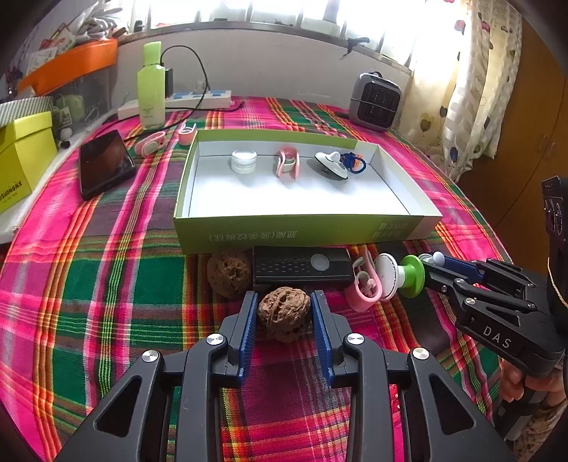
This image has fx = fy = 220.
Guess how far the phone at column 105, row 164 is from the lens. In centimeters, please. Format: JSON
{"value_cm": 19}
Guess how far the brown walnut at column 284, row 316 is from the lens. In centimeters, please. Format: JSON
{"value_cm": 10}
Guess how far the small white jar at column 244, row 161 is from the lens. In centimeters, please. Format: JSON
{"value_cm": 21}
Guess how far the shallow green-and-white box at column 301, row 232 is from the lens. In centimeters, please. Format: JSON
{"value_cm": 15}
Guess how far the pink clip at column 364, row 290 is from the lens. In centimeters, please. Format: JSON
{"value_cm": 14}
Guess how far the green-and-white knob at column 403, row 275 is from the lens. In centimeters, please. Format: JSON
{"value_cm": 14}
